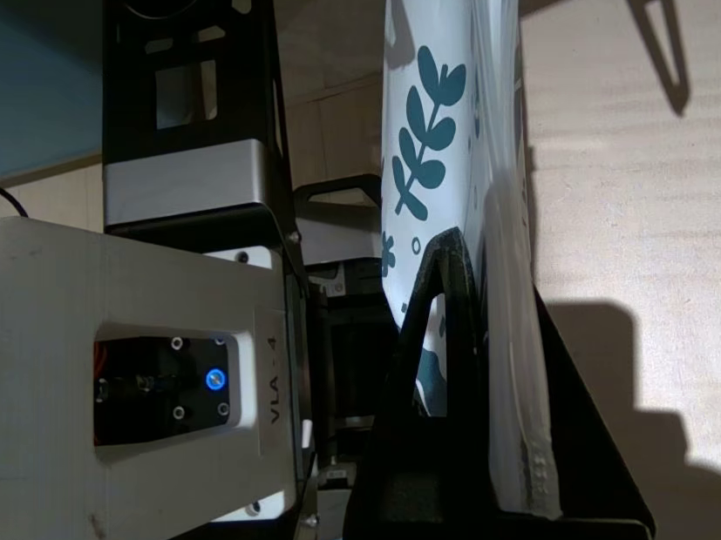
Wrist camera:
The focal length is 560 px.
Distance from camera to the point at (34, 396): does it exceed 10 cm? yes
Quick one: depth of the point at (51, 175) in cm? A rough figure will do. 153
Less than 19 cm between the lens and the point at (228, 493)? no
Please compute the straight-line distance between the point at (34, 396) and the point at (249, 1). I need it in cm. A rough figure will do. 40
What's the depth to the point at (249, 1) in cm? A rough figure will do. 50
How much greater is the camera distance to the point at (345, 169) than to the point at (170, 148) in cm? A rough figure will do. 74
